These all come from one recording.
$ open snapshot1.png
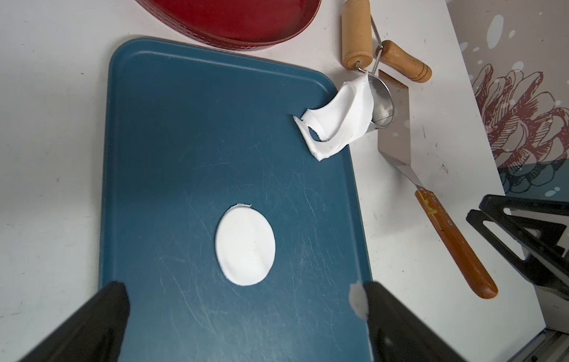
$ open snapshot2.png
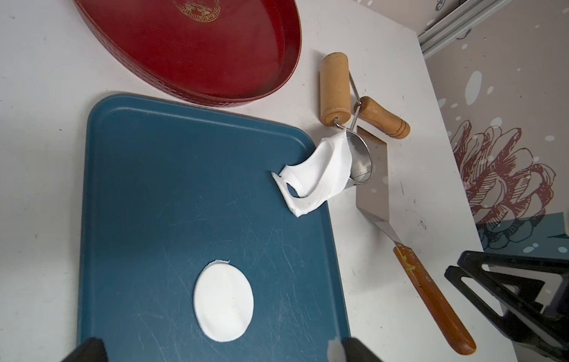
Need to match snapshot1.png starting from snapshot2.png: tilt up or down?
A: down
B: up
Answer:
A
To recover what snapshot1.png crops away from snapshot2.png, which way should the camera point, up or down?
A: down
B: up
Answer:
B
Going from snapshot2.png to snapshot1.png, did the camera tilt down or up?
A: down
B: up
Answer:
A
